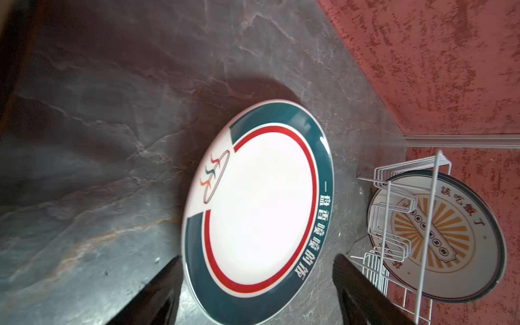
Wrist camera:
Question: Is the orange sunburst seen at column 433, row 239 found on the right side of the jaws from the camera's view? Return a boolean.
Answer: true

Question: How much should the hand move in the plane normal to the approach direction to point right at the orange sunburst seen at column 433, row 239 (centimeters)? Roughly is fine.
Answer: Right: 31 centimeters, down: 17 centimeters.

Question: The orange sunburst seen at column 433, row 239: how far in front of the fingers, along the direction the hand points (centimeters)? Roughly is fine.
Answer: Approximately 16 centimeters.

